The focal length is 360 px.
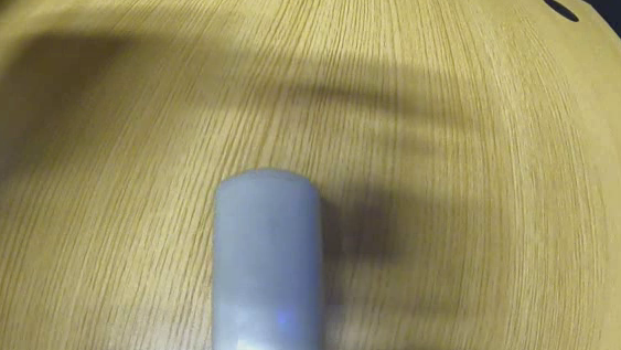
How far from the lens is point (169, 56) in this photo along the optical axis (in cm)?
19.0

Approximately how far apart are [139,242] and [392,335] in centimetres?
11.8

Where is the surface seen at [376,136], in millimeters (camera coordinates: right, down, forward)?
(33, -22, 173)

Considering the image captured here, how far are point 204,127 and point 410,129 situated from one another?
0.10 metres

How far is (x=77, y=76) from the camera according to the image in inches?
7.14

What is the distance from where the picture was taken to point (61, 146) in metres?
0.16

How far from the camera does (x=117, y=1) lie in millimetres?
220

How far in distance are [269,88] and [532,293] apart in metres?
0.18

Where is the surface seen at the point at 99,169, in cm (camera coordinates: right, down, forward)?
(-10.3, -0.7, 15.2)

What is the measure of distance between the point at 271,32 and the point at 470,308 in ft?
0.66

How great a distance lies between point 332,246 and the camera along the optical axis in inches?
5.79

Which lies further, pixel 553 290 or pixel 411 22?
pixel 411 22

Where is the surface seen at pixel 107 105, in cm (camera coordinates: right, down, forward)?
(-11.0, -4.9, 17.1)

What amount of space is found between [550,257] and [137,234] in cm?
20.8

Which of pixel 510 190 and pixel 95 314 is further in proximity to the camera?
pixel 510 190

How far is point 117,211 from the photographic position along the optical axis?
0.14 metres

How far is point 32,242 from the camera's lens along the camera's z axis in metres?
0.13

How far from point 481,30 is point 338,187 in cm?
19.9

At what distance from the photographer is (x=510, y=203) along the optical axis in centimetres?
16.3

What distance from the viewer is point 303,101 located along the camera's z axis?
179mm
